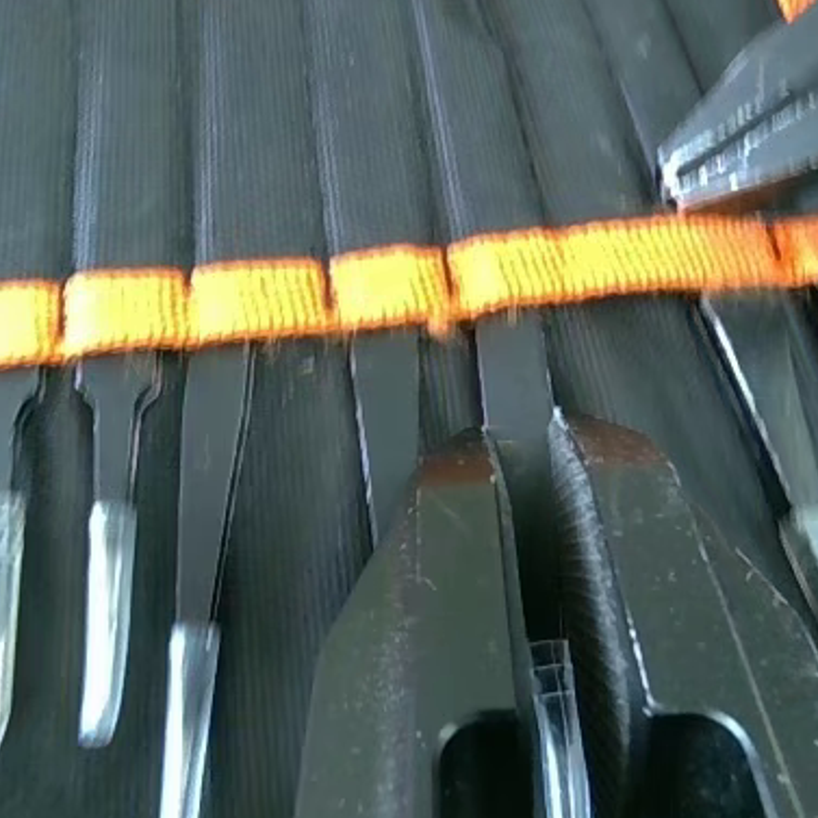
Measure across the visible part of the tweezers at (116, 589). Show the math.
Physical span ≈ 4.1 cm
Edge pixels: (116, 359), (116, 727)
Span in the image = 727 - 359 = 368 px
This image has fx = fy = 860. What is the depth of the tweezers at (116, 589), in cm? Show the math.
Distance from the camera = focal length * physical span / span in the image = 860 * 4.1 / 368 = 9.6 cm
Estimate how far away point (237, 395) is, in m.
0.103
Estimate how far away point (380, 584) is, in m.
0.070
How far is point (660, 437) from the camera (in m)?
0.110
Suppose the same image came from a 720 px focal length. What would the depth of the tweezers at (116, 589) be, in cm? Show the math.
Distance from the camera = focal length * physical span / span in the image = 720 * 4.1 / 368 = 8.0 cm
